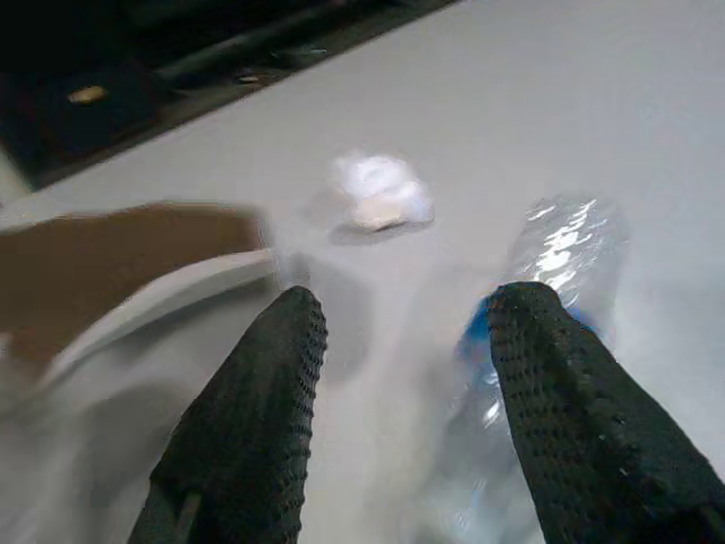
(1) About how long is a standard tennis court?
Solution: A standard tennis court is about 23.8 metres (78 feet) long.
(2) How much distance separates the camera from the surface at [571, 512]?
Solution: 6.4 cm.
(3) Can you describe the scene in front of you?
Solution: My two dark, textured gripper fingers are over a pale surface, with a clear plastic bottle-like item with a blue band beneath the right one. A crumpled white item lies farther back, and something brown with a white edge is on the left. The top left corner of the view is dark and cluttered.
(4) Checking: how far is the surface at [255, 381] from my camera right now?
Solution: 6.7 cm.
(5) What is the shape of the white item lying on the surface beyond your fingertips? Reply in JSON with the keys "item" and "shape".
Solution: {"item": "white crumpled item", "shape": "irregular lump"}
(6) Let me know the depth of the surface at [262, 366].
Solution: 7.0 cm.
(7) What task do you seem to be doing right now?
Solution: I seem to be picking up or sorting discarded items, such as a clear plastic bottle, from a pale surface.
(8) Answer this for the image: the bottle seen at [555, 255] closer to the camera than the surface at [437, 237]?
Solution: Yes.
